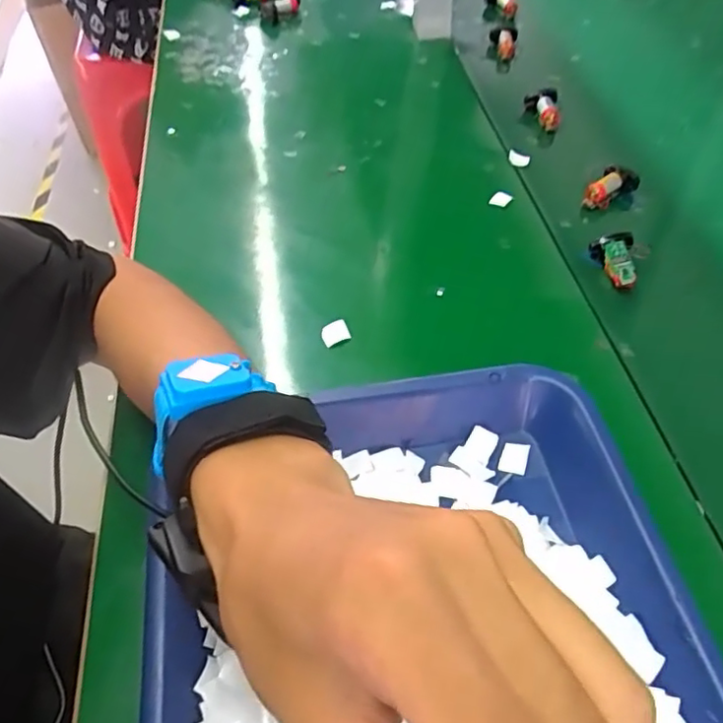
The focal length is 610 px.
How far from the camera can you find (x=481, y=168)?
0.581 meters

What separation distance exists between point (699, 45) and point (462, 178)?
1.342 ft

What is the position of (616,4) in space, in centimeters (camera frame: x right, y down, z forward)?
(33.3, -46.7, 79.9)

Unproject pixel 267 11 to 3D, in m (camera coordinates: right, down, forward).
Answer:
(-0.115, -0.431, 0.760)

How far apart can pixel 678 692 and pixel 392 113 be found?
1.838 feet

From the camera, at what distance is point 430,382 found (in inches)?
14.57

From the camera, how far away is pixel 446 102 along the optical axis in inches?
25.22

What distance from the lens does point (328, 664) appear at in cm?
13.9

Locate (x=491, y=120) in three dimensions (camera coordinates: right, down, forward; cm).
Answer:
(13.6, -25.2, 64.0)

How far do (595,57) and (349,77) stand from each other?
0.993ft

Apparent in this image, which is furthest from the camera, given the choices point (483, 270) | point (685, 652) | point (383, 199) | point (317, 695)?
point (383, 199)

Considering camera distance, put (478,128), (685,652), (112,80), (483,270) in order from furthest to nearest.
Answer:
(112,80)
(478,128)
(483,270)
(685,652)

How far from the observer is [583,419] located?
0.350 metres

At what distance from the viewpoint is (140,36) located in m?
1.208

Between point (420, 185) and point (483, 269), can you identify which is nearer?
point (483, 269)

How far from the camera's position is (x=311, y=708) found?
0.141 m

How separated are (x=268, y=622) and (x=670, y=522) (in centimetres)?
31.8

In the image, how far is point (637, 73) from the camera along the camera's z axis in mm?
709

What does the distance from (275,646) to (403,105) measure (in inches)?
23.84

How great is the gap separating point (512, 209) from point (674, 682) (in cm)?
38.1

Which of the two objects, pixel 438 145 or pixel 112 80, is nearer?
pixel 438 145

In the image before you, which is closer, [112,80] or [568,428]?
[568,428]

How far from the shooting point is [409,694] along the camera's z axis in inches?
4.30
